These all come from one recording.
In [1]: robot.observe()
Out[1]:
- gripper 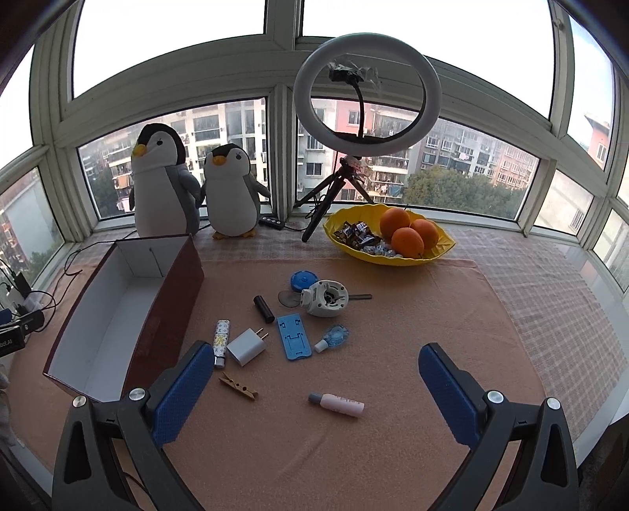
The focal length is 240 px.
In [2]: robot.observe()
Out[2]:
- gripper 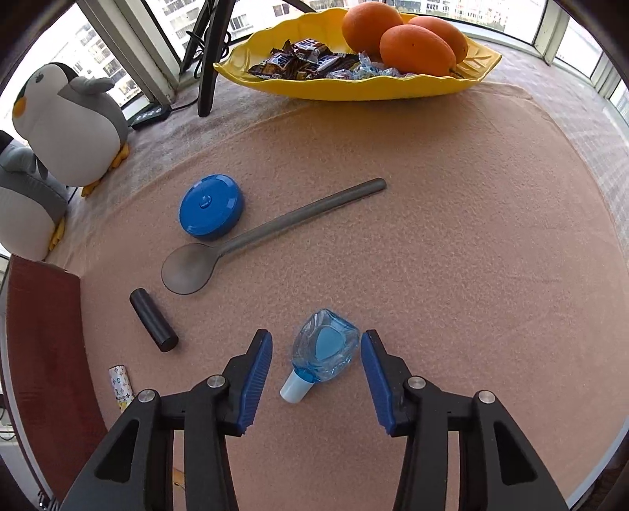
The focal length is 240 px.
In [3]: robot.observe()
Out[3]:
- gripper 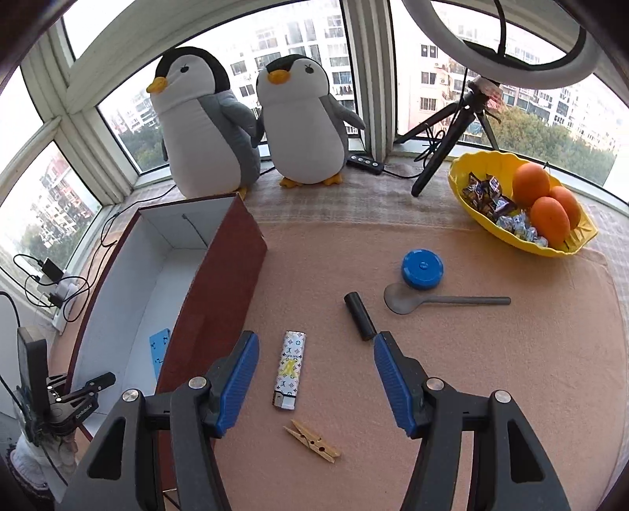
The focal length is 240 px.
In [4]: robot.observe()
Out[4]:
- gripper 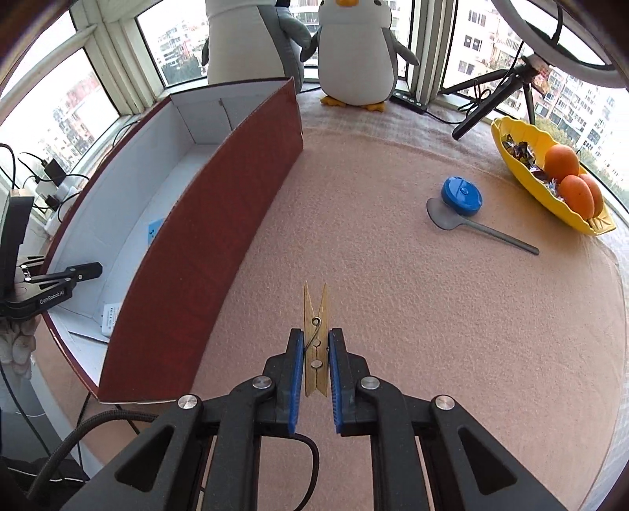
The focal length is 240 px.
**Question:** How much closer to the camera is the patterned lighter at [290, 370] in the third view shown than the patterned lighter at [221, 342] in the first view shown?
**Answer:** 10.8 centimetres

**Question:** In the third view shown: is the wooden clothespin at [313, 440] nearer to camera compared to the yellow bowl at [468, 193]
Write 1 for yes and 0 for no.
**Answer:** 1

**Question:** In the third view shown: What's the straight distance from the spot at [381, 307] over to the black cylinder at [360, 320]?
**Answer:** Approximately 3.4 centimetres

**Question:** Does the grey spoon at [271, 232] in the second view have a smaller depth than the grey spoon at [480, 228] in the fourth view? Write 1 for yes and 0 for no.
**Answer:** 1

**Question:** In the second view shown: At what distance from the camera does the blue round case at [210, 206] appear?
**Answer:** Approximately 15.2 centimetres

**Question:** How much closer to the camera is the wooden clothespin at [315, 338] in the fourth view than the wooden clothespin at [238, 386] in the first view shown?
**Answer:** 17.2 centimetres

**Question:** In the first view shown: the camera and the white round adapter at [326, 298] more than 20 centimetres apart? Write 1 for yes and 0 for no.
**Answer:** 1

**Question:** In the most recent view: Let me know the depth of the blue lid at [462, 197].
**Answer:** Approximately 22.1 centimetres

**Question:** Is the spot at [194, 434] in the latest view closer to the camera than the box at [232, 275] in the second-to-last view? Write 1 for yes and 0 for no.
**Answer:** 1

